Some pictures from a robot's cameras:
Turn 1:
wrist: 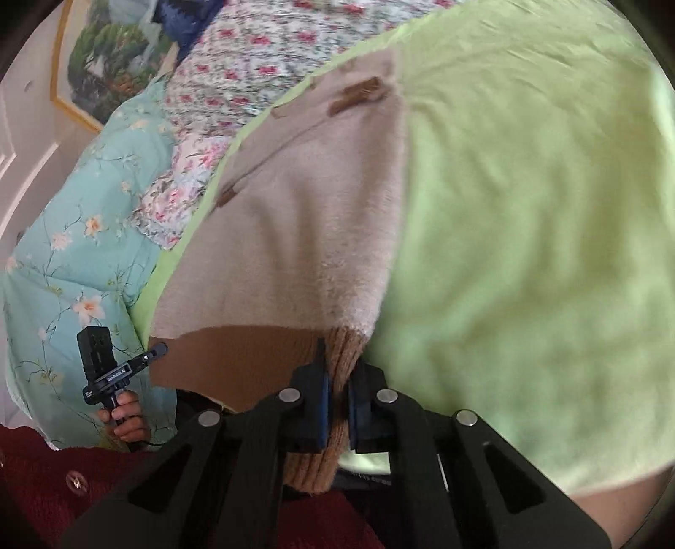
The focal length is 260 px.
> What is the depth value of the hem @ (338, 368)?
10.0 cm
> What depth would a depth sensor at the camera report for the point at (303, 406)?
7.5 cm
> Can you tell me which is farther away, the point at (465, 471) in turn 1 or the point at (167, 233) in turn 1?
the point at (167, 233) in turn 1
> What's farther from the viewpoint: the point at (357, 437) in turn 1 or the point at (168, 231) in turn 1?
the point at (168, 231) in turn 1
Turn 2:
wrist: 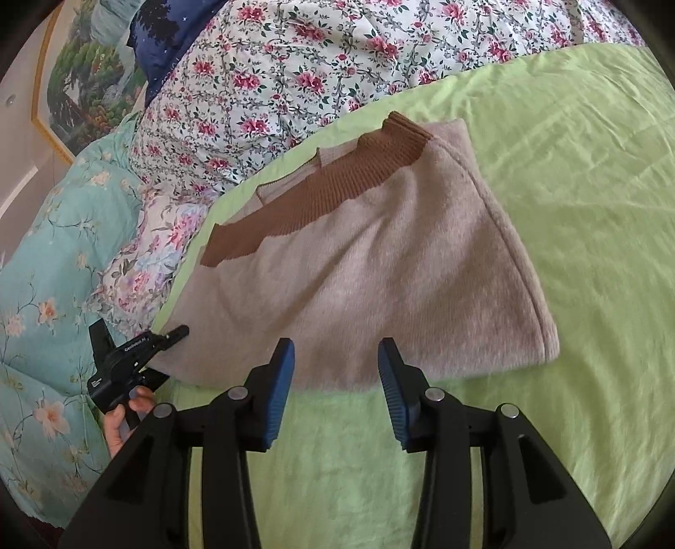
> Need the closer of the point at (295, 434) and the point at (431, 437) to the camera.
the point at (431, 437)
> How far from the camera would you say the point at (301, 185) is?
32.9 cm
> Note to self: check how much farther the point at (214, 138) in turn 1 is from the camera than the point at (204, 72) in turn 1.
19.9 cm
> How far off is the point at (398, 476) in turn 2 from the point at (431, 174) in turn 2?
22.3 cm
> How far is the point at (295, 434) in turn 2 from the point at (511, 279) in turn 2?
18.2 cm
